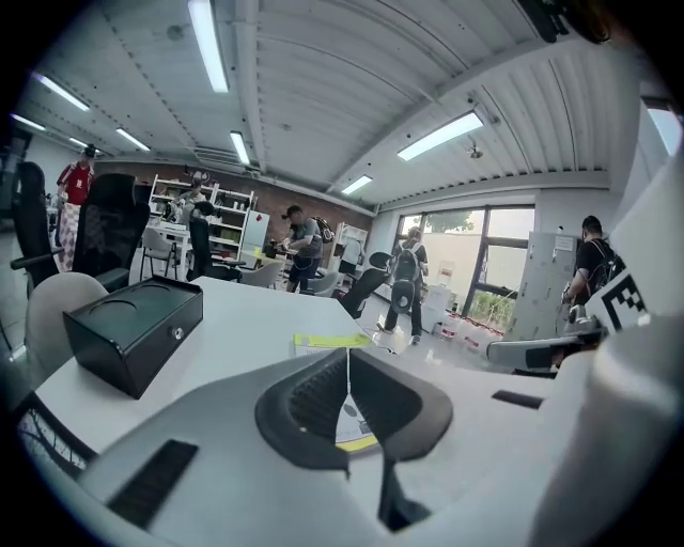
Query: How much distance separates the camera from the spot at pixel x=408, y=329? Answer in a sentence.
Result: The spot at pixel x=408, y=329 has a depth from the camera of 2.44 m.
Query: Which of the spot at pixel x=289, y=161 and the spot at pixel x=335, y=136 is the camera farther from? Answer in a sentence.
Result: Checking the spot at pixel x=289, y=161 against the spot at pixel x=335, y=136, the farther from the camera turns out to be the spot at pixel x=289, y=161.
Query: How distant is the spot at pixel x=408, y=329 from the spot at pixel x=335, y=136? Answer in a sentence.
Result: Going straight from the spot at pixel x=335, y=136 to the spot at pixel x=408, y=329 covers 3.44 m.
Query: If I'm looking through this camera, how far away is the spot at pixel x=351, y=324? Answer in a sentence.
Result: The spot at pixel x=351, y=324 lies at roughly 0.52 m from the camera.
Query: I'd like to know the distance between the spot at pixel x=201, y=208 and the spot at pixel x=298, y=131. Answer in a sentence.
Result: A straight line from the spot at pixel x=201, y=208 to the spot at pixel x=298, y=131 would be 2.17 m long.
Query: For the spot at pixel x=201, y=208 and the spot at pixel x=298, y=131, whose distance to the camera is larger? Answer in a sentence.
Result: Between the spot at pixel x=298, y=131 and the spot at pixel x=201, y=208, the one that lies farther from the camera is the spot at pixel x=298, y=131.
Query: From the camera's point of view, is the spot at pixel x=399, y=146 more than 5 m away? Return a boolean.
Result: False
